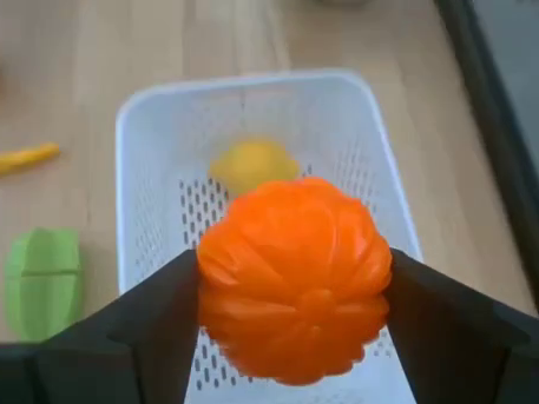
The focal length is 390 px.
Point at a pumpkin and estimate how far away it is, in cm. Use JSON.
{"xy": [296, 257], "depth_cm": 8.9}
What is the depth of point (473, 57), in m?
0.330
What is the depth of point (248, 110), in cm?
25.1
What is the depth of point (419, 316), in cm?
8.0
